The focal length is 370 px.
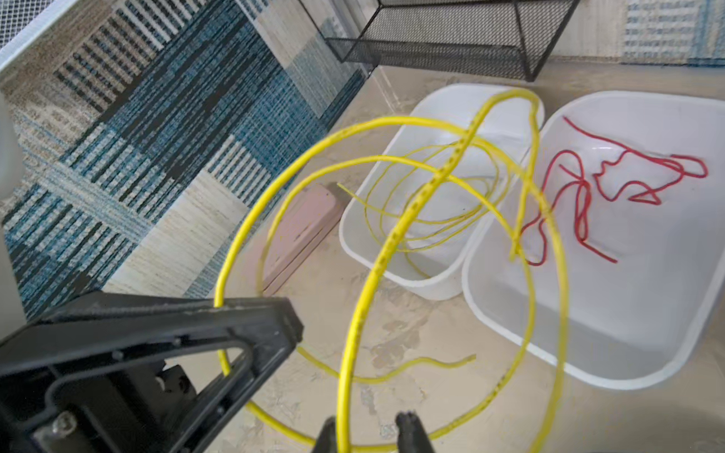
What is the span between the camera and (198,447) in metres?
0.12

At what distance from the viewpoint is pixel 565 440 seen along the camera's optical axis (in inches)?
11.35

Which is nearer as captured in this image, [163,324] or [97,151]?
[163,324]

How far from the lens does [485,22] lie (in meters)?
0.52

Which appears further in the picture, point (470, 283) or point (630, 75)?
point (630, 75)

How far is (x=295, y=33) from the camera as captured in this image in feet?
2.13

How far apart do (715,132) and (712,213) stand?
0.06 metres

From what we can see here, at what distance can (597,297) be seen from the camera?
324mm

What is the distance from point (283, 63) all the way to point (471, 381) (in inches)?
21.83

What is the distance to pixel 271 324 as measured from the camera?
0.12 metres

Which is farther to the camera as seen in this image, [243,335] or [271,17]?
[271,17]

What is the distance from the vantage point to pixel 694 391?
0.27 m

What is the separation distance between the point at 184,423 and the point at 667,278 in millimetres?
361

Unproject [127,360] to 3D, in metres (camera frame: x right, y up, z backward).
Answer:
(-0.068, -0.036, -0.111)

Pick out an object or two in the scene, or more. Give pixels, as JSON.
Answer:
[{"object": "red cord", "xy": [581, 210]}]

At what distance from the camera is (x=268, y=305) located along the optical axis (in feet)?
0.39

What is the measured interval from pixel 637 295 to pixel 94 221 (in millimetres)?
646

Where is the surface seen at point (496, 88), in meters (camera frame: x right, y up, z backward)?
(0.155, 0.148, -0.428)
